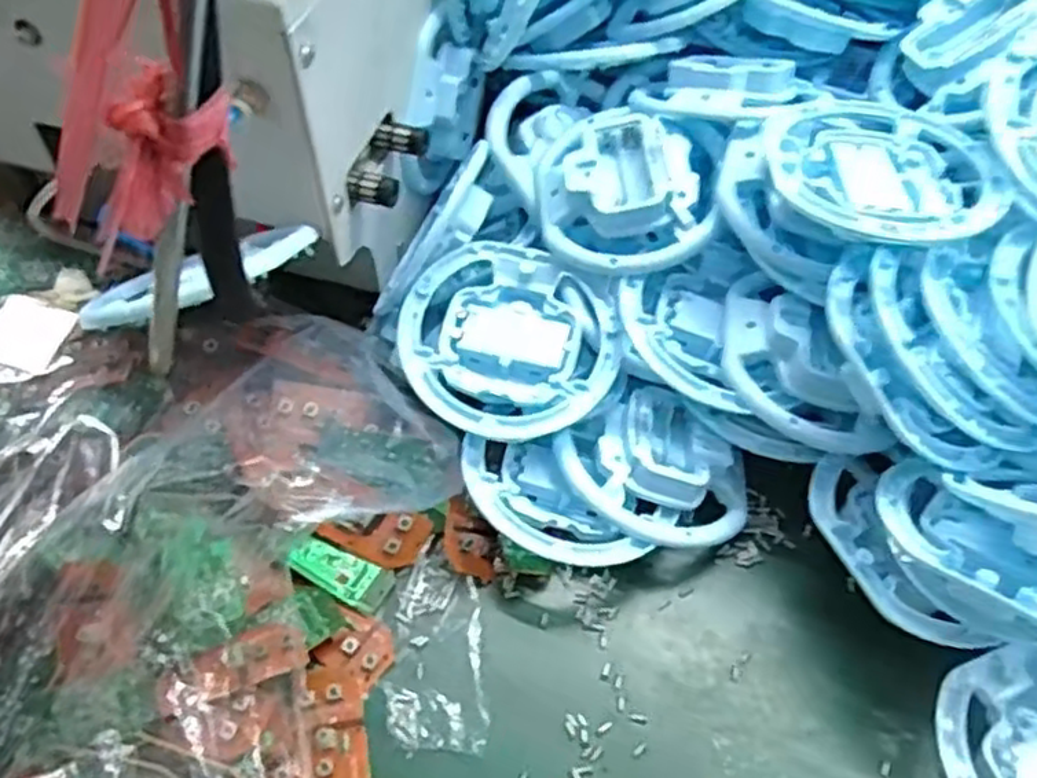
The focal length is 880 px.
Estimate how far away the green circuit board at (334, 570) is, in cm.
41.7
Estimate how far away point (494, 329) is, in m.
0.43
